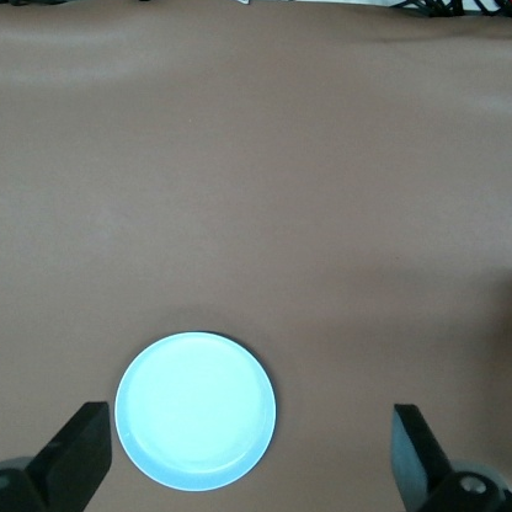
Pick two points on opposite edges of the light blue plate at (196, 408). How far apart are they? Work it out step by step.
Physical span ≈ 18.5 cm
Edge pixels: (195, 332), (195, 490)
Apparent span = 490 − 332 = 158 px
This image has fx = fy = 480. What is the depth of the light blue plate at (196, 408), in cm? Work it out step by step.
Distance = focal length × physical span / apparent span = 480 × 18.5 / 158 = 56.2 cm
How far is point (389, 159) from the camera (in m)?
0.572
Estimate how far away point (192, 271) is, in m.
0.570
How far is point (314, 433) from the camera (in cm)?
57.2
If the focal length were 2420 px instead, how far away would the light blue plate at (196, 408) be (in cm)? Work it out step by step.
Distance = focal length × physical span / apparent span = 2420 × 18.5 / 158 = 283.4 cm
